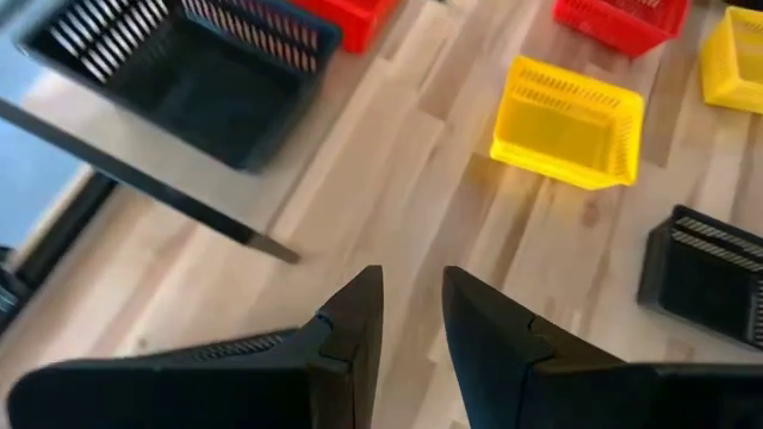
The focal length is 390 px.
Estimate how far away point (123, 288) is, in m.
0.372
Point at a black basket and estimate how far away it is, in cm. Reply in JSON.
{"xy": [703, 260], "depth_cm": 43.6}
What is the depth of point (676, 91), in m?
0.504
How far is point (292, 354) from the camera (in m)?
0.060
